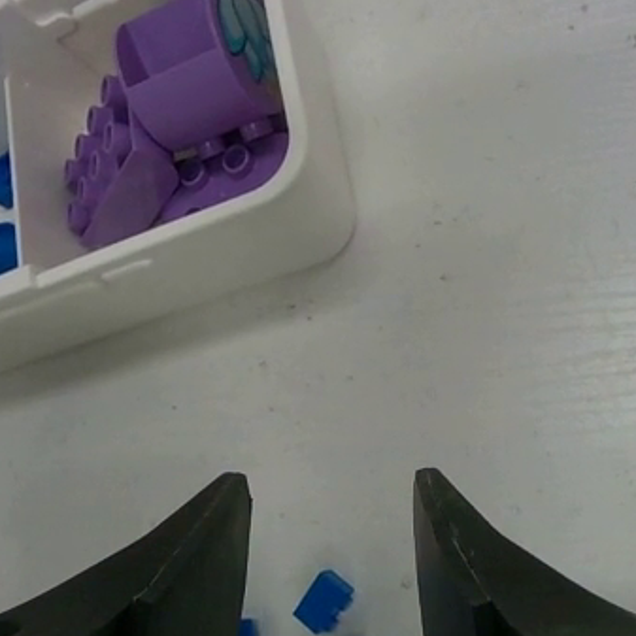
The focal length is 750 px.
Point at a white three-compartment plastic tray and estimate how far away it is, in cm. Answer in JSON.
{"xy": [2, 78], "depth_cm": 24.8}
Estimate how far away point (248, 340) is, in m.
0.245
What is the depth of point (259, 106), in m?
0.210
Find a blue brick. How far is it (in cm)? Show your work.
Pixel: (321, 606)
Endpoints: (307, 628), (341, 578)
Span in pixels = √((341 - 307)² + (628 - 578)²) = 60 px
True span ≈ 1.8 cm
Depth = focal length · true span / span in pixels = 750 · 1.8 / 60 = 22.5 cm
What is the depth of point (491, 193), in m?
0.222
